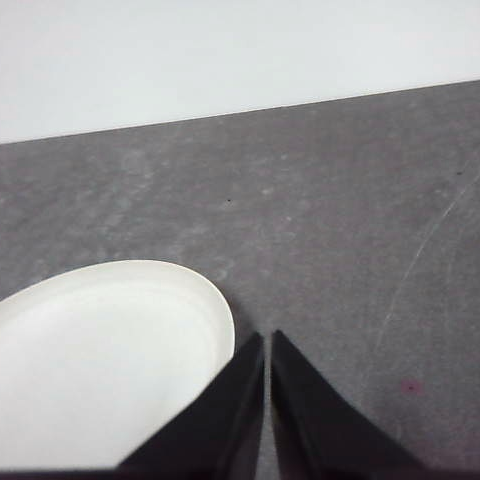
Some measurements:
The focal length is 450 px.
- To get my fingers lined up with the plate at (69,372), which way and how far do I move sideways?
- left by 127mm
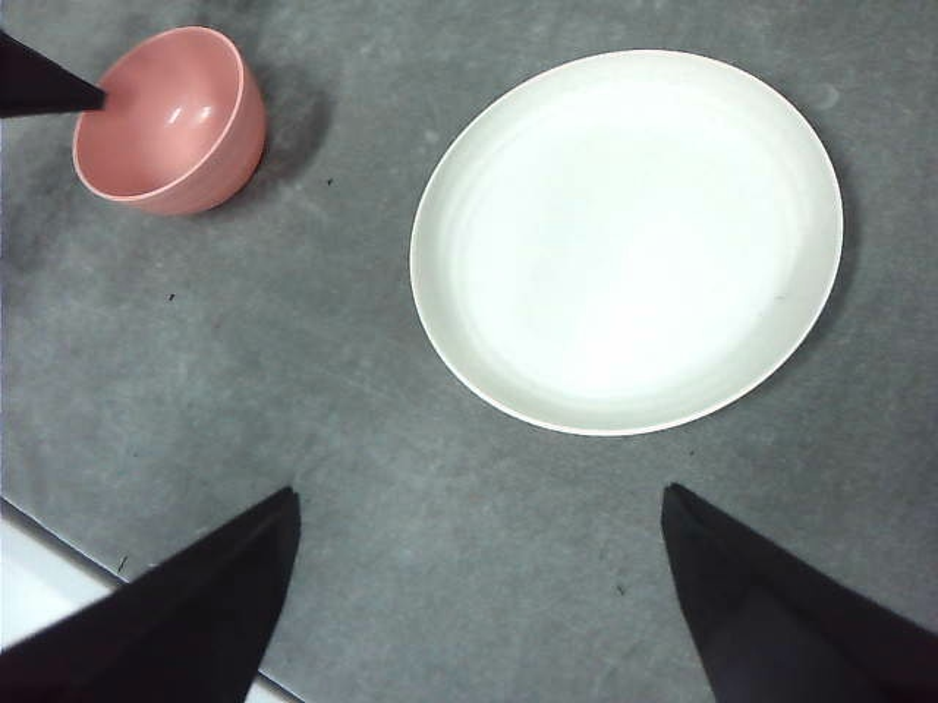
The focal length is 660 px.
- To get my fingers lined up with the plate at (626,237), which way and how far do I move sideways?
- right by 74mm
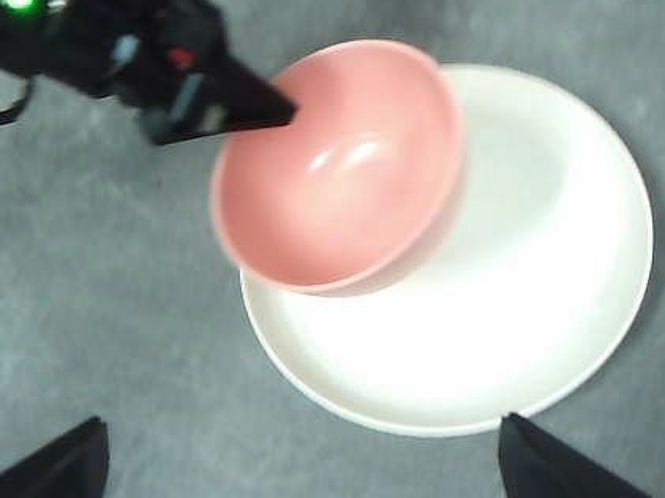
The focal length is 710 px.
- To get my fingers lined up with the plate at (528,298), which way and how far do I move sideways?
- right by 110mm
